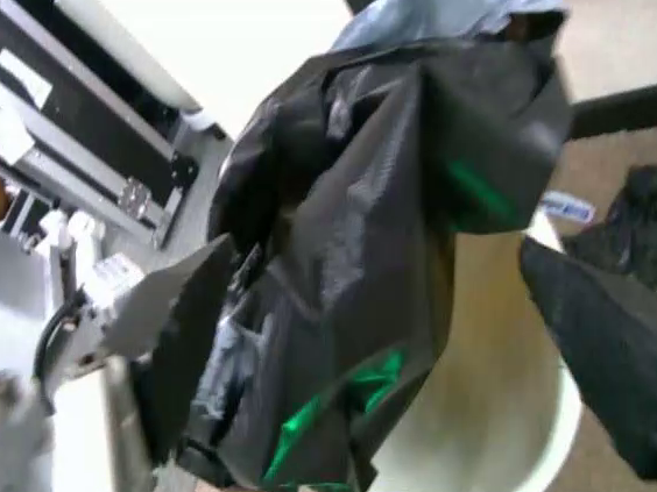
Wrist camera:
Going straight from the surface at (220, 80) to the surface at (73, 138) covers 57 cm.
Measured in 3D, the distance from the surface at (233, 69) to the surface at (97, 118) is 60 cm.
From where the picture was taken, the surface at (73, 138) is about 101 cm away.
The depth of the surface at (233, 69) is 68 cm.
